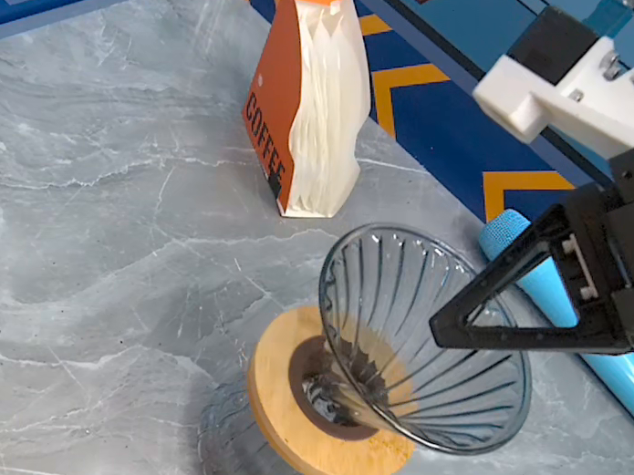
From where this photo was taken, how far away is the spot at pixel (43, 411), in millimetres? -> 356mm
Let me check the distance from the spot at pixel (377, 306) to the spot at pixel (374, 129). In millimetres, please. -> 398mm
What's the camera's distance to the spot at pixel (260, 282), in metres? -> 0.510m
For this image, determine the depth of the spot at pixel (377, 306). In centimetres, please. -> 34.1cm
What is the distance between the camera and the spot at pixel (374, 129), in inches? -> 28.1in
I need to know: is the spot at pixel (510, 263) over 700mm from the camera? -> no
